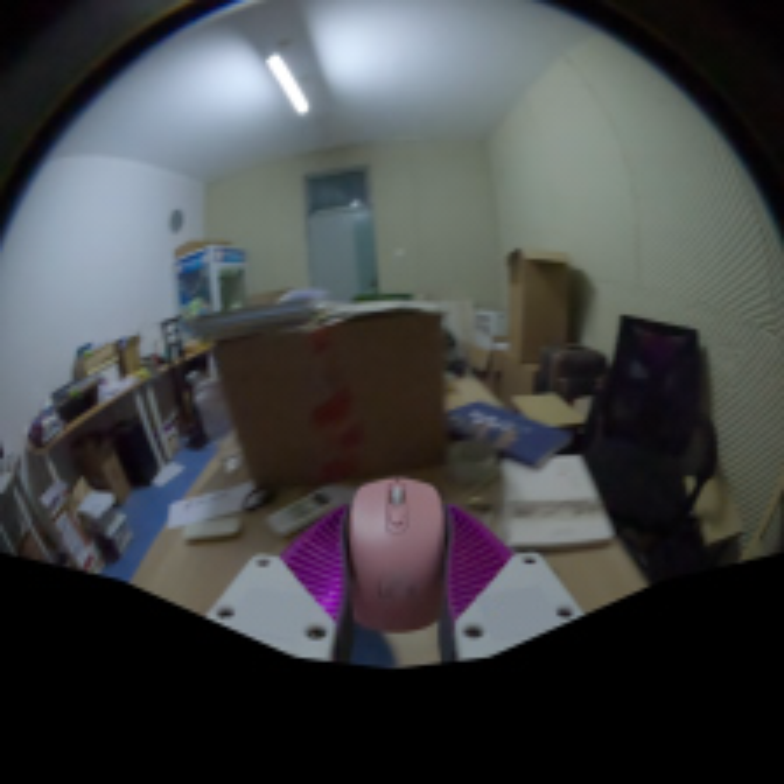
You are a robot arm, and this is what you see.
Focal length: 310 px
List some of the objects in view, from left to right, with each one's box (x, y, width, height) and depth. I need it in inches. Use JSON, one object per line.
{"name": "white paper sheet", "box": [154, 462, 28, 24], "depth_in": 73.3}
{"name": "white paper sheet", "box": [168, 483, 84, 45], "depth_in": 20.9}
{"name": "fish tank", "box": [175, 245, 70, 81], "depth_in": 109.8}
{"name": "large cardboard box", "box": [214, 312, 230, 174], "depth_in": 21.0}
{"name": "white remote control", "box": [266, 486, 88, 50], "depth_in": 19.5}
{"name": "blue book", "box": [448, 402, 122, 64], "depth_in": 24.2}
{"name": "white box", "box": [472, 312, 36, 38], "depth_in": 129.8}
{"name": "tall cardboard box", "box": [508, 248, 62, 116], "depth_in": 73.3}
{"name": "black bag", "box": [536, 343, 73, 59], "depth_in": 62.9}

